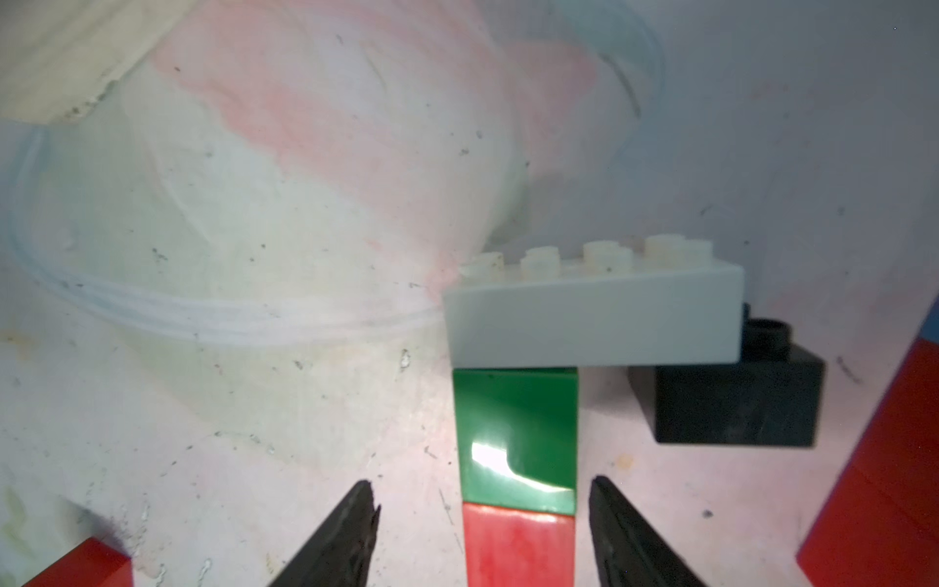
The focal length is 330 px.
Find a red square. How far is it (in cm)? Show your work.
Pixel: (520, 545)
Opposite edges: (465, 544), (574, 544)
Apparent size = 574 − 465 = 109 px
Physical size ≈ 3.0 cm
Distance from the camera = focal length × physical size / apparent size = 330 × 3.0 / 109 = 9.1 cm
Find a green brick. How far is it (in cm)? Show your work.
Pixel: (516, 406)
Opposite edges: (515, 369), (515, 508)
Apparent size = 508 − 369 = 139 px
Physical size ≈ 3.7 cm
Distance from the camera = focal length × physical size / apparent size = 330 × 3.7 / 139 = 8.8 cm
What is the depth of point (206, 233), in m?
0.13
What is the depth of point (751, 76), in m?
0.08
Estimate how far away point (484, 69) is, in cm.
9.6
